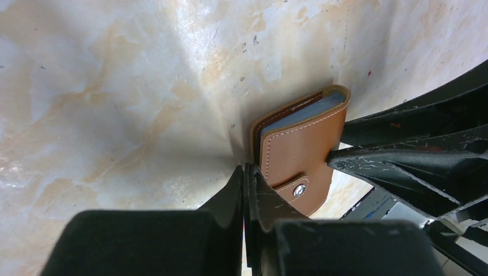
1. If I wanted my jaws lined up with the card holder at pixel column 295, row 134, how far would I slide sideways (centimeters)? Use signs: + is right.
2.6
2. From the camera, how far is the card holder (centimeters)?
13.9
